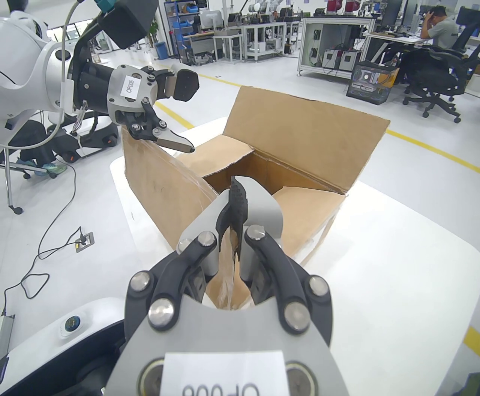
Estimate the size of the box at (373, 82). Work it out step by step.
True size ~ 49.7 cm
Endpoints: (351, 76), (391, 87)
Apparent size = sqrt((391 - 351)**2 + (87 - 76)**2) = 41 px
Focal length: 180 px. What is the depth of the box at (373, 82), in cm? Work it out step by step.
Depth = focal length * true size / apparent size = 180 * 49.7 / 41 = 218.2 cm
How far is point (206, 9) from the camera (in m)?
4.654
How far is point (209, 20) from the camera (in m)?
4.322
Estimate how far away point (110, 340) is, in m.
0.533
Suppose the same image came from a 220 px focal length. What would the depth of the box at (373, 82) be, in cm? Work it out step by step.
Depth = focal length * true size / apparent size = 220 * 49.7 / 41 = 266.7 cm
